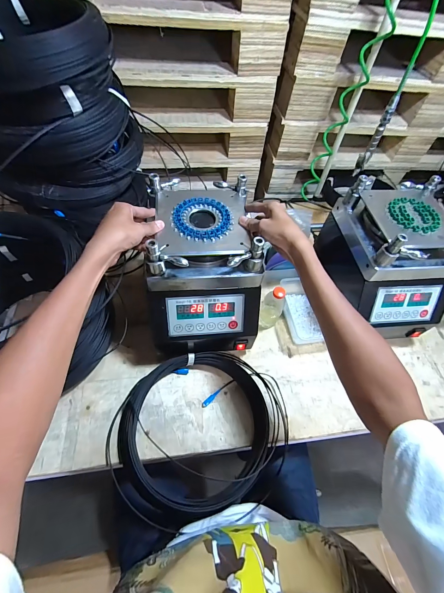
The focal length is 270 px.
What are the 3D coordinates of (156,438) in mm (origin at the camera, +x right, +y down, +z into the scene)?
(-133, 288, 537)

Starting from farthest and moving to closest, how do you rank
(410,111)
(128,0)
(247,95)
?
(410,111), (247,95), (128,0)

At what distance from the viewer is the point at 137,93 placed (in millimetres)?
922

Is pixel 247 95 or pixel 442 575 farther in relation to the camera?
pixel 247 95

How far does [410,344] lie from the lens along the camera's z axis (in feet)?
2.34

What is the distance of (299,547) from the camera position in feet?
1.06

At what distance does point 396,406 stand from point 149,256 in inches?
15.60

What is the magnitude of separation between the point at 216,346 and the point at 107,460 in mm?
306

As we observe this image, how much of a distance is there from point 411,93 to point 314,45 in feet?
1.45

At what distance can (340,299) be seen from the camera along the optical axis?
0.38 meters

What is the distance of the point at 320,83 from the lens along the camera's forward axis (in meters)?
0.79

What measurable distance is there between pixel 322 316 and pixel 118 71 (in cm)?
82.5

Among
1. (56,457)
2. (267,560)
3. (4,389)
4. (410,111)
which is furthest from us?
(410,111)

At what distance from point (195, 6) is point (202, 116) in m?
0.24

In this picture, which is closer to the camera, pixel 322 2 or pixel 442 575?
pixel 442 575

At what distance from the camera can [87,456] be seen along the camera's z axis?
0.51 m

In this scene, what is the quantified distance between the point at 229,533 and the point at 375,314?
492 millimetres

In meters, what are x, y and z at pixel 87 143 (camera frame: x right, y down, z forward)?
(-0.280, -0.317, 0.551)

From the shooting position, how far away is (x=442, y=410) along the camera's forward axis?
0.62m

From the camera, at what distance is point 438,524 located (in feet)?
0.68

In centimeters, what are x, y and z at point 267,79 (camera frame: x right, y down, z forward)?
(13.2, -63.2, 77.4)

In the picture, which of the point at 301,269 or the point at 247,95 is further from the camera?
the point at 247,95

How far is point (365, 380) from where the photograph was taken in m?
0.34
